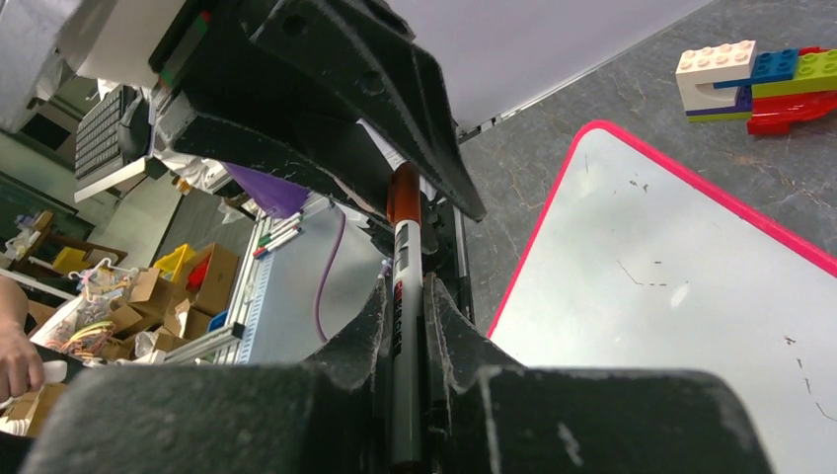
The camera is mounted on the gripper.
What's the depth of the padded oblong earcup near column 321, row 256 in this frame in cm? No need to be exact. This photo doesn't show any padded oblong earcup.
